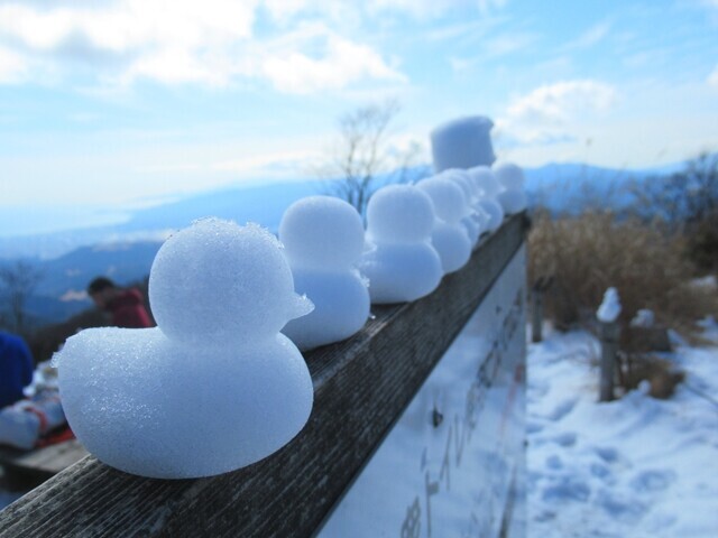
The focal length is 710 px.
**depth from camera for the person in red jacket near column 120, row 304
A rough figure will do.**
approx. 451 cm

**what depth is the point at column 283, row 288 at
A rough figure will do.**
approx. 150 cm

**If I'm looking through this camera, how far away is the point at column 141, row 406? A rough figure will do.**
approx. 146 cm

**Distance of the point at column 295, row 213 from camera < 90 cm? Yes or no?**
no

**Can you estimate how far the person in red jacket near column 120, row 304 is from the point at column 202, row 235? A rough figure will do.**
approx. 328 cm

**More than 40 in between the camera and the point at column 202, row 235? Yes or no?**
yes

